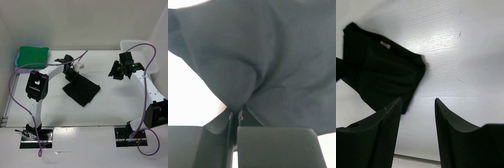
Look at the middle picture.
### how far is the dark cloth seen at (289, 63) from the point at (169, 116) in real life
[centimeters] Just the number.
14.6

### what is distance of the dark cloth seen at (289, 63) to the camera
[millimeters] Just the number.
143

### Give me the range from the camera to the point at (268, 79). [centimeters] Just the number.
14.8

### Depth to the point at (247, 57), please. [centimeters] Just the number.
13.2

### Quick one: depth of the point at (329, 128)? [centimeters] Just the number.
21.1

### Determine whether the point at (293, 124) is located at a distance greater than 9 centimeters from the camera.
yes

